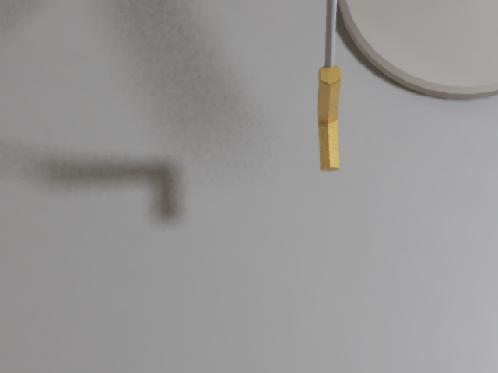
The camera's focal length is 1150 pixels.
Find the depth of the hex key located at 328,116. (Unit: meters)

0.471 m.

what is distance of the spot at 464,338 to the camera
(Unit: meters)

0.578 m.

How far off is the spot at 369,171 from the hex key located at 328,116? (Unit: meters)

0.137 m.

How far is the spot at 369,171 from me, looking through this camera? (Unit: meters)

0.603 m.

closest to cam between the spot at 450,84 and the spot at 334,112?

The spot at 334,112.

